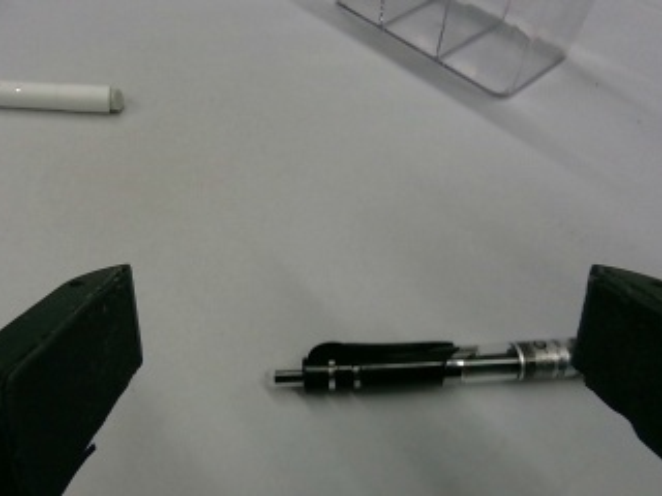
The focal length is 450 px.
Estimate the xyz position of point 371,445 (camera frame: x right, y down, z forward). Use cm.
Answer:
(1.2, 5.9, 13.4)

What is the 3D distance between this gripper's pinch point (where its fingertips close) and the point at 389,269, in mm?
57

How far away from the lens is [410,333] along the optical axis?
0.154m

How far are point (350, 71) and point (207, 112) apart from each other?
7.7 centimetres

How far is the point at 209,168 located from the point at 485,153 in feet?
0.398

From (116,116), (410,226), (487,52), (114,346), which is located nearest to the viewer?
(114,346)

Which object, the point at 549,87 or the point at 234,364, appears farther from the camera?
the point at 549,87

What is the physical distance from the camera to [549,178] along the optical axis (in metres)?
0.193

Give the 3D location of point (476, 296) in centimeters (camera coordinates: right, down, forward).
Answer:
(5.2, 1.7, 16.2)

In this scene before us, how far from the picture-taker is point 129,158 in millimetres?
199

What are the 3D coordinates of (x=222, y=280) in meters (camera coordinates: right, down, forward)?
(-0.040, 0.012, 0.164)

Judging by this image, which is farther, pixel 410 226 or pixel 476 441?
pixel 410 226

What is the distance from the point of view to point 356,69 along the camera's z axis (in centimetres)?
23.5

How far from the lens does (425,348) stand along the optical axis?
5.62 inches

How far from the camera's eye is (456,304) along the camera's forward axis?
160 millimetres

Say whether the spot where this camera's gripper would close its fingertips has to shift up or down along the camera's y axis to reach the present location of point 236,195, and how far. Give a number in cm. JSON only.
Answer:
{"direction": "up", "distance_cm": 2.9}

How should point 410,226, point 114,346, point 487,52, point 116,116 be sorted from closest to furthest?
1. point 114,346
2. point 410,226
3. point 116,116
4. point 487,52

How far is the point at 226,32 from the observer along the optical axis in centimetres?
25.5

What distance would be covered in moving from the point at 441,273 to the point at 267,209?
0.073m

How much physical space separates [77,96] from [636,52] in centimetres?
28.6

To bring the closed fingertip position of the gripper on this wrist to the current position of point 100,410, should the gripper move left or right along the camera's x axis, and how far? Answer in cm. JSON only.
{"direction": "left", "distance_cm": 4.4}

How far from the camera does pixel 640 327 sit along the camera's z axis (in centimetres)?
7.6

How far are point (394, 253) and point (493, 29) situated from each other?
0.164m

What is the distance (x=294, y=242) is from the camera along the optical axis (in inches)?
6.85

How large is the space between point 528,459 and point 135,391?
0.121 metres

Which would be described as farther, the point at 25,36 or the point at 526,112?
the point at 25,36

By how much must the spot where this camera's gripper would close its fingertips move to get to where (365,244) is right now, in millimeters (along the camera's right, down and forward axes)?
(8, -8, 61)
